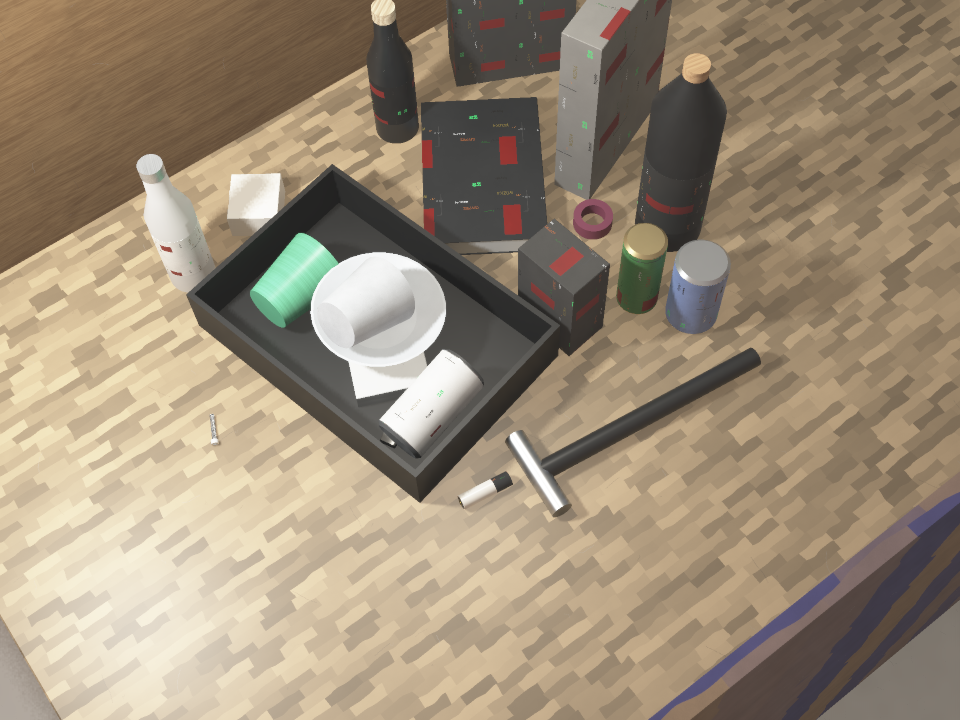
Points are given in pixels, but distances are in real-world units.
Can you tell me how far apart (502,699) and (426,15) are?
47.82 inches

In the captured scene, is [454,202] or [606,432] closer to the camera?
[606,432]

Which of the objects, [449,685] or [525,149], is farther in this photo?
[525,149]

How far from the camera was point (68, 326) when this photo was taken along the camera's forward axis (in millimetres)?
1654

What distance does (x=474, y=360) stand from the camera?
1613mm

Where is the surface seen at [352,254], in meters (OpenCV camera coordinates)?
(-0.167, -0.139, 1.694)

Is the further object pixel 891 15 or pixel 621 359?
pixel 891 15

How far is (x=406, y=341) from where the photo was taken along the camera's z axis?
157.3cm

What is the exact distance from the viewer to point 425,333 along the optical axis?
1.571m

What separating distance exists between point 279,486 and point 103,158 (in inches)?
26.77

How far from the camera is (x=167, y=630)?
1457 mm

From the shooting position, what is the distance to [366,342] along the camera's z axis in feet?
5.159

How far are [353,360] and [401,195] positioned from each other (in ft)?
1.003

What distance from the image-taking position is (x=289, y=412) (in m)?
1.587

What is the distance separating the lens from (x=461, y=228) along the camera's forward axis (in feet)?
5.503

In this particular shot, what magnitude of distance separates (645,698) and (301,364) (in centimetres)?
58.2

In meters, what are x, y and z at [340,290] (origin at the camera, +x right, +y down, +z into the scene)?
(-0.163, -0.081, 1.508)
